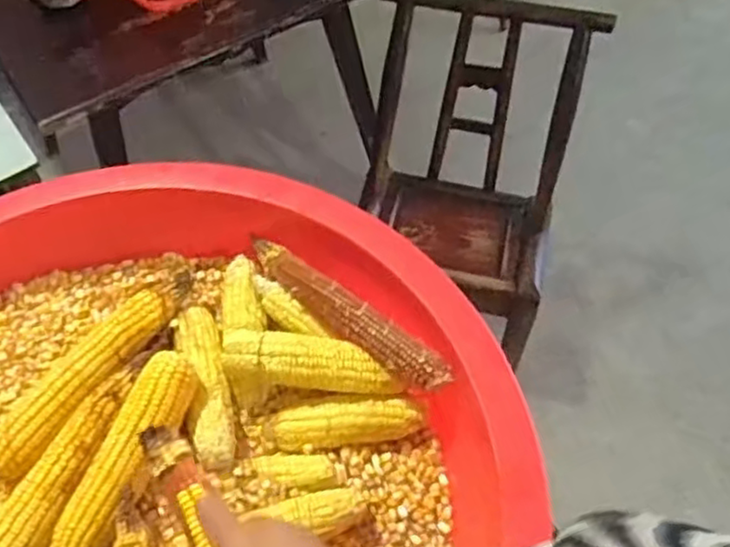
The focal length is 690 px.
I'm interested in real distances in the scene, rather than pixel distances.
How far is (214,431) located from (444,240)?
0.832 metres

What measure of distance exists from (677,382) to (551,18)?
837mm

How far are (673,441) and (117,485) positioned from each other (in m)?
1.216

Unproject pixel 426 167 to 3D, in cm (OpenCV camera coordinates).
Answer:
(12.0, -20.4, 136.7)

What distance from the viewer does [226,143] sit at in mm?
1922

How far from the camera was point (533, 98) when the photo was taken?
120.6cm

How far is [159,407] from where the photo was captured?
1.966 feet

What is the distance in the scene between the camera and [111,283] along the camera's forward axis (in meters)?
0.755

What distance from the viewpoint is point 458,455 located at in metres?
0.633

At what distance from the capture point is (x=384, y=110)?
1.282 meters

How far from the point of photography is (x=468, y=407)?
0.605 meters

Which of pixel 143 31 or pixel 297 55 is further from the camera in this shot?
pixel 297 55

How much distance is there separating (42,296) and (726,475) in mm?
1300

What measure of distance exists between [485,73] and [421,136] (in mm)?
180

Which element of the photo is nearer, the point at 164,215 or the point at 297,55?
the point at 164,215

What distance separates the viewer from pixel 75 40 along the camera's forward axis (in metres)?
1.125

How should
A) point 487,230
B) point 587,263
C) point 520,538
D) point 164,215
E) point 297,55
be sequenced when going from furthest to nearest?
point 297,55 > point 587,263 > point 487,230 > point 164,215 > point 520,538

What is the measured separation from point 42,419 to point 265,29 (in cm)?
76.8

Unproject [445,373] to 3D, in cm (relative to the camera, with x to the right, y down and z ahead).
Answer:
(7.0, 8.9, 60.6)

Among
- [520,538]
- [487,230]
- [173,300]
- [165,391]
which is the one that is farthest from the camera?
[487,230]

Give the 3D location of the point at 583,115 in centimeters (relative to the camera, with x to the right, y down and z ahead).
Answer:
(71.3, -51.1, 231.3)

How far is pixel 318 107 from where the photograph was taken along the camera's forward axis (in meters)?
1.903

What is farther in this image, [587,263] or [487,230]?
[587,263]
